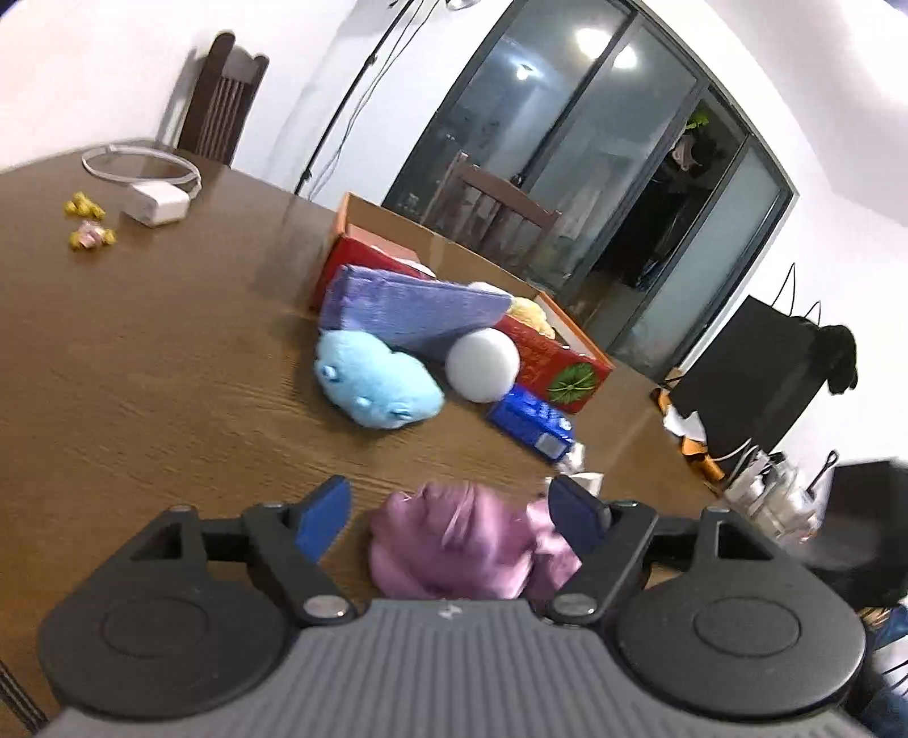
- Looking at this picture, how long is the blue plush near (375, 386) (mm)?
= 89
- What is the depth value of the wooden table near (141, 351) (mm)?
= 196
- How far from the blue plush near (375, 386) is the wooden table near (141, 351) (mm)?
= 145
